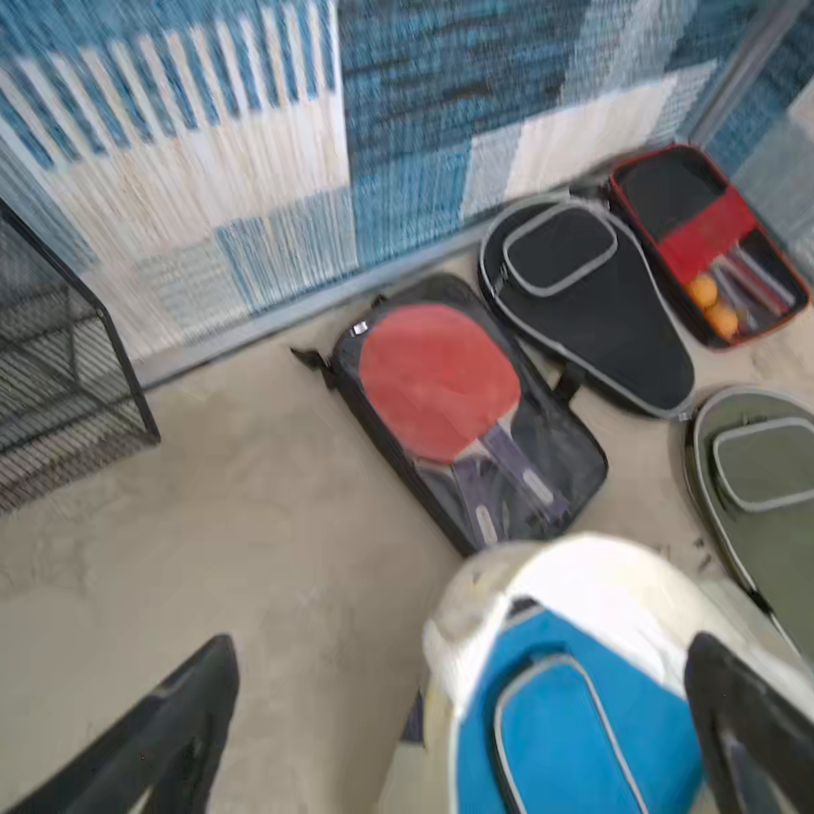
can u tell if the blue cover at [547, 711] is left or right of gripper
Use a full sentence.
To center on the blue cover at [547, 711], the arm must translate right.
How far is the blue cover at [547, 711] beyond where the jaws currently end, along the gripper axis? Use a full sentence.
Depth-wise, along the approach, the blue cover at [547, 711] lies in front of the fingers by 13 cm.
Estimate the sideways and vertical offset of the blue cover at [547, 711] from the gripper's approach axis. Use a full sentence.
To line the gripper up with the blue cover at [547, 711] in its own frame, it should move 6 cm right and 24 cm down.
